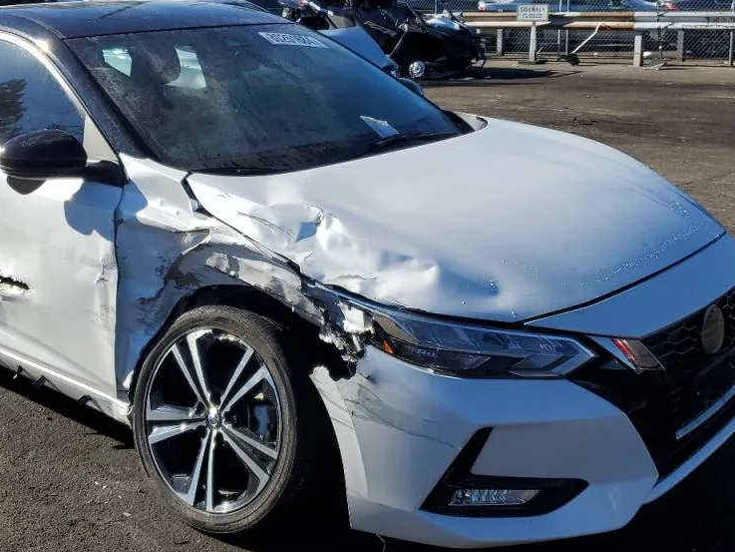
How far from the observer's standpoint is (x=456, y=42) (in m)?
18.7

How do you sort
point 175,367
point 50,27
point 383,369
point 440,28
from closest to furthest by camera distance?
1. point 383,369
2. point 175,367
3. point 50,27
4. point 440,28

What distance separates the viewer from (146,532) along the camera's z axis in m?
3.52

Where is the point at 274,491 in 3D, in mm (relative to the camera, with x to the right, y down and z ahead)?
(-275, 637, 3189)

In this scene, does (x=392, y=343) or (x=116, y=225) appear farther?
(x=116, y=225)

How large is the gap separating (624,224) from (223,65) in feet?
5.45

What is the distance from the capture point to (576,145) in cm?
431

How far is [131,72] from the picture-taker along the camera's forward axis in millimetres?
3924

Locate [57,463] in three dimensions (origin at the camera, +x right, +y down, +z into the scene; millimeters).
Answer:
(-1161, 704, 3969)

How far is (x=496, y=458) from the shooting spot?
9.53 ft

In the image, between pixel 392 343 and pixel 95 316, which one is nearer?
pixel 392 343

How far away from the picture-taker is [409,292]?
297 cm

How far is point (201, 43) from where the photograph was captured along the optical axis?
424cm

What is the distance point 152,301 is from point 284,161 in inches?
26.7

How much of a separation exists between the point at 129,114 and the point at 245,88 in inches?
21.0

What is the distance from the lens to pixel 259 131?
388 cm

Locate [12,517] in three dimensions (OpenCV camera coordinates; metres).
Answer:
(-1.21, 0.82, 3.60)

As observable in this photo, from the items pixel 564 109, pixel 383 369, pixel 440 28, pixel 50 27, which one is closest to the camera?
pixel 383 369

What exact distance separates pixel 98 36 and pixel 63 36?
0.13 meters

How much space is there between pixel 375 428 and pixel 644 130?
375 inches

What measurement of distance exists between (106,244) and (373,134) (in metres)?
1.15

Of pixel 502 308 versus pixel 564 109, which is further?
pixel 564 109

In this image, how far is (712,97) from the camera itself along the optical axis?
14828 millimetres
